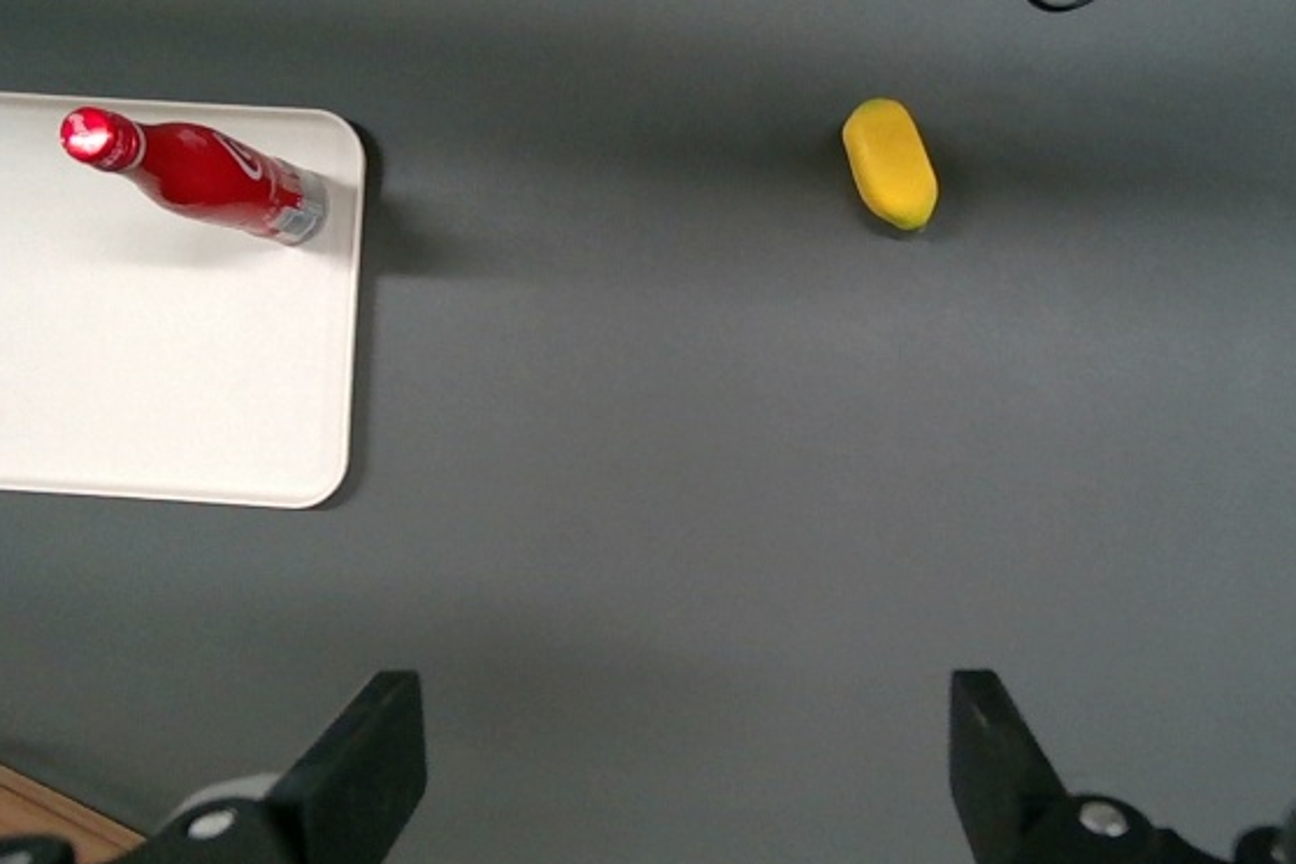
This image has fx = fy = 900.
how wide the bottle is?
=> I'd put it at 0.049 meters.
